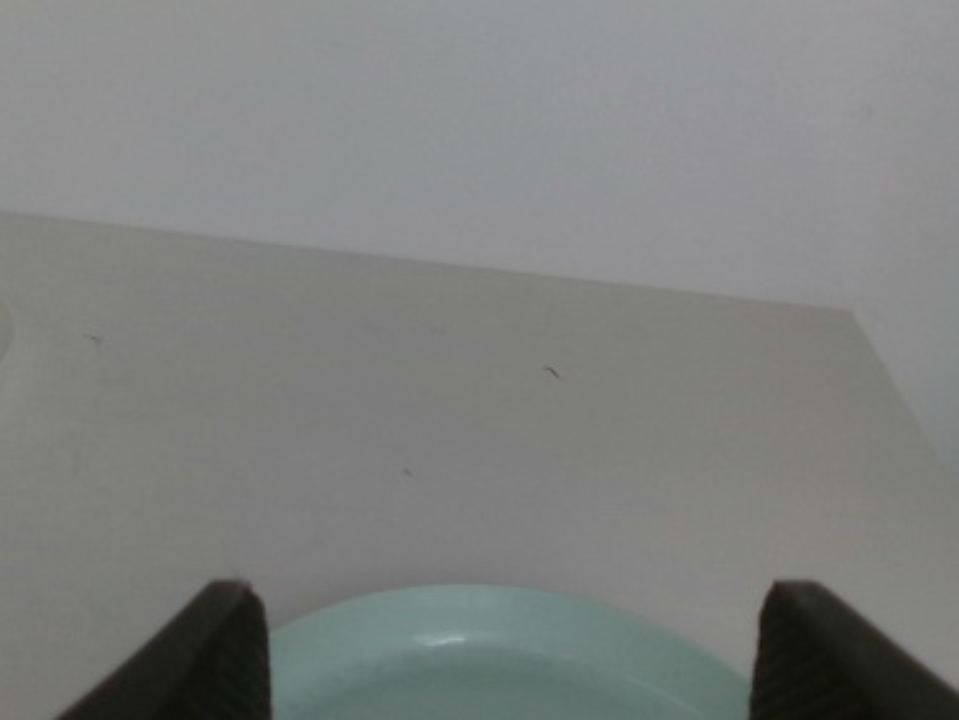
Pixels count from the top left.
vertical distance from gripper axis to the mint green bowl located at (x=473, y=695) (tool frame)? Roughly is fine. Move 0.14 m down.
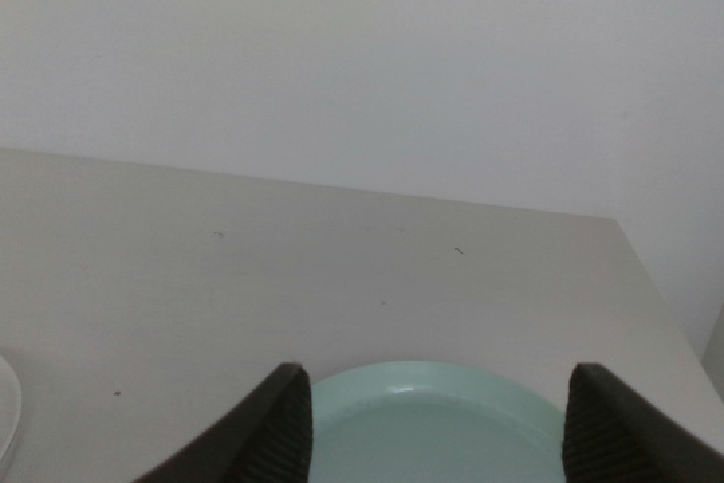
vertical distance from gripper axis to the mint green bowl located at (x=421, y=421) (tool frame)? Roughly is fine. Move 0.15 m down.
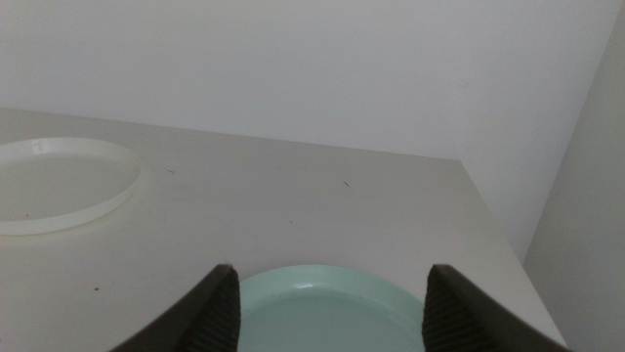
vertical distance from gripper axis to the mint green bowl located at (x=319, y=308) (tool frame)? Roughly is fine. Move 0.14 m down.
